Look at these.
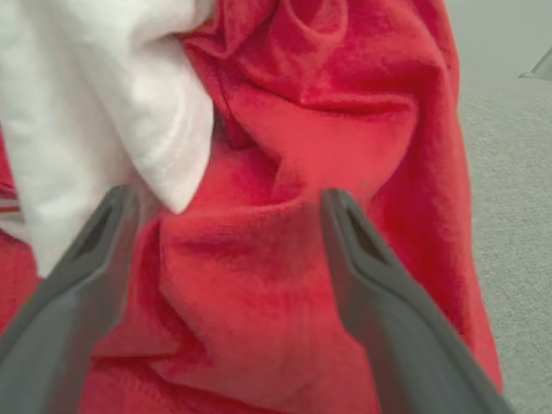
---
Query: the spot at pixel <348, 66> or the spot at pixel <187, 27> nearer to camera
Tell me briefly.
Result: The spot at pixel <187, 27>, I think.
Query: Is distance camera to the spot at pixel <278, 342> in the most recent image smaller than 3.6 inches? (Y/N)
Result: N
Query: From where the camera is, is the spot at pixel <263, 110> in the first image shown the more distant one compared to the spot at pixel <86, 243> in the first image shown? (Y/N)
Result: Y
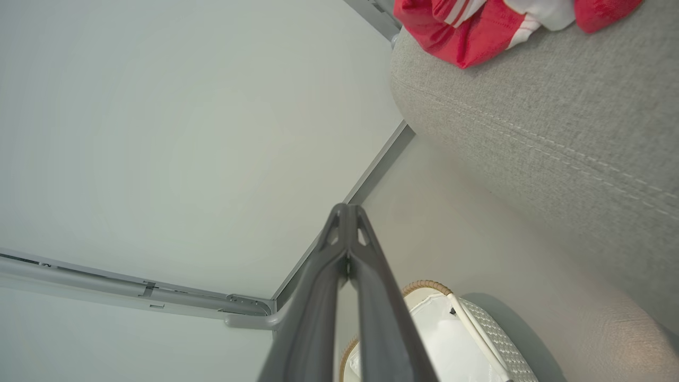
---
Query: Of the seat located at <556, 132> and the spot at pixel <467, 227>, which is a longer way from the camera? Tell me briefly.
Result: The spot at pixel <467, 227> is further.
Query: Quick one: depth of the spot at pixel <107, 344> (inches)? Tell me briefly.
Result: Roughly 23.5 inches from the viewpoint.
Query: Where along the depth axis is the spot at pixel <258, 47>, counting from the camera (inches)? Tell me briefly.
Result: The depth is 21.7 inches.
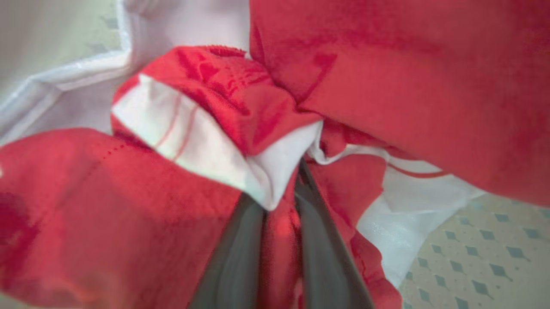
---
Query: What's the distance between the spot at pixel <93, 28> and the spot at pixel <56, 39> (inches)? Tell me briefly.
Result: Best guess: 0.5 inches.
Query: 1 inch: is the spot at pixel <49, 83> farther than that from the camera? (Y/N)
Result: Y
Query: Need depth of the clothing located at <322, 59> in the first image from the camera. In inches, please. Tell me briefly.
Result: That's 4.8 inches.
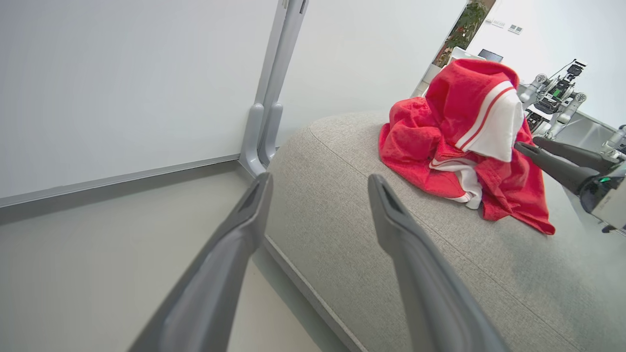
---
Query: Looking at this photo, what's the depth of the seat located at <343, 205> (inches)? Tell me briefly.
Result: Somewhere near 13.1 inches.
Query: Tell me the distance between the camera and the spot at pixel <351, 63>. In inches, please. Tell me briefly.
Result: Looks like 31.1 inches.
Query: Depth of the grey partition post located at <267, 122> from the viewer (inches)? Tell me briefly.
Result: The depth is 26.7 inches.
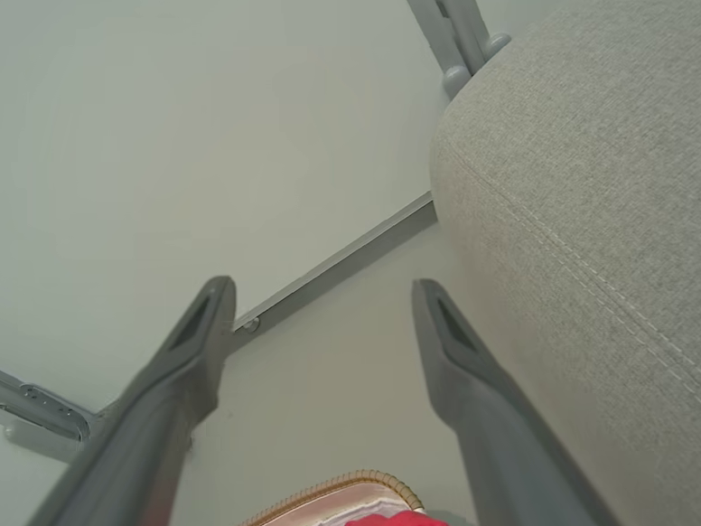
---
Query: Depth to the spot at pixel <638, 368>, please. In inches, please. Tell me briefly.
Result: Somewhere near 8.2 inches.
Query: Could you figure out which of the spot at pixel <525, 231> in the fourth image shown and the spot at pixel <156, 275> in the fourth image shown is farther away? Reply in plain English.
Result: The spot at pixel <156, 275> in the fourth image shown, by depth.
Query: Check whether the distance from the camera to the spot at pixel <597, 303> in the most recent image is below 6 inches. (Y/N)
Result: N
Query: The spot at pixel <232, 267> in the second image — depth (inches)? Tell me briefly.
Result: I'd say 34.0 inches.
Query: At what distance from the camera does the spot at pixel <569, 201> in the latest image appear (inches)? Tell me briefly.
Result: I'd estimate 10.1 inches.
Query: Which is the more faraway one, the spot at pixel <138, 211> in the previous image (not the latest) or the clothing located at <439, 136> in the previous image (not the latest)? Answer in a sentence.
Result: The more distant is the spot at pixel <138, 211> in the previous image (not the latest).
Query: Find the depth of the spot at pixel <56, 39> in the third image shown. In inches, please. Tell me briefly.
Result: 2.8 inches, roughly.
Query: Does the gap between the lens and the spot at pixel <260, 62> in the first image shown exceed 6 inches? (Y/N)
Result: N
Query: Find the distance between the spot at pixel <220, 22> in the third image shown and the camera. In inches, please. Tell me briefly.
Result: 4.7 inches, roughly.
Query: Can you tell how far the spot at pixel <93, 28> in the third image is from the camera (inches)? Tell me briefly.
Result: 3.1 inches, roughly.
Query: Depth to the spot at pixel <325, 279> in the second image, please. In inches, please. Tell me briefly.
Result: Around 2.8 inches.
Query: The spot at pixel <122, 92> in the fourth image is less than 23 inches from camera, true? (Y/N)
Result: Y
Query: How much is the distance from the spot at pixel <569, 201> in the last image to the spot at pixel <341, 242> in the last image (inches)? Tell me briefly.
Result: Roughly 21.3 inches.
